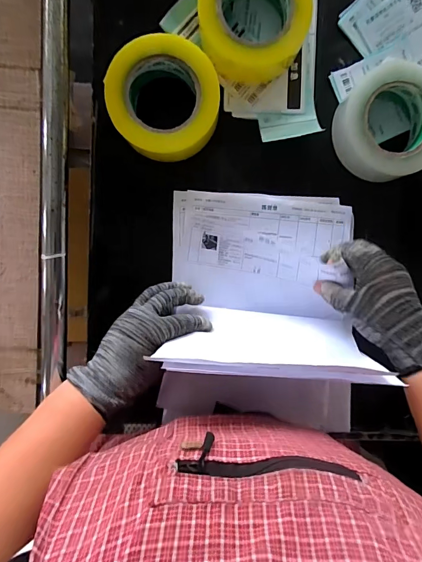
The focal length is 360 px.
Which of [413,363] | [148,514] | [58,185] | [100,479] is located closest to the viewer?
[148,514]

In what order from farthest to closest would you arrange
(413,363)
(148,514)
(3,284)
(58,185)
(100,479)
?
(3,284) > (58,185) > (413,363) > (100,479) > (148,514)

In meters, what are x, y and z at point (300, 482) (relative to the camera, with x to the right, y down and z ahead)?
(0.058, 0.129, 0.230)

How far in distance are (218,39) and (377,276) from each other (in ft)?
1.03

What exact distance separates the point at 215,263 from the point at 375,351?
0.693 ft

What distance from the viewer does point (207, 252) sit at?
1.507 ft

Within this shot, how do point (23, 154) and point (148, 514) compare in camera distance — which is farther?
point (23, 154)

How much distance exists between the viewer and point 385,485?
0.793 ft

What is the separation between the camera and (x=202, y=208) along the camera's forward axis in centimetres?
45.6

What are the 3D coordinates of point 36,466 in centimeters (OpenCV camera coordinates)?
(-15.0, 16.1, 32.3)

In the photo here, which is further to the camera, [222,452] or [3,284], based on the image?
[3,284]

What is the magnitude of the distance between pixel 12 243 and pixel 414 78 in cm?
49.3

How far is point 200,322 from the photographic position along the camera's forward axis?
41.2 cm

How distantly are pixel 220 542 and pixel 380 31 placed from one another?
21.43 inches

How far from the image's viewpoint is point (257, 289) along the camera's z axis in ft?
1.53

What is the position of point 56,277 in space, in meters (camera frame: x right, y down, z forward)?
(-0.161, -0.004, 0.393)

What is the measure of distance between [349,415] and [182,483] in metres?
0.33

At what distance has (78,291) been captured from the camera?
463 mm

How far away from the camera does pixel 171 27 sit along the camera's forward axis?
1.436 feet

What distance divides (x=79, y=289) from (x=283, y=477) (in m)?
0.33

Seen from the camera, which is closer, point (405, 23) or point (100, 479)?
point (100, 479)

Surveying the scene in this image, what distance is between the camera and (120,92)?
0.40 metres

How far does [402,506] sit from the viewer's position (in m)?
0.23
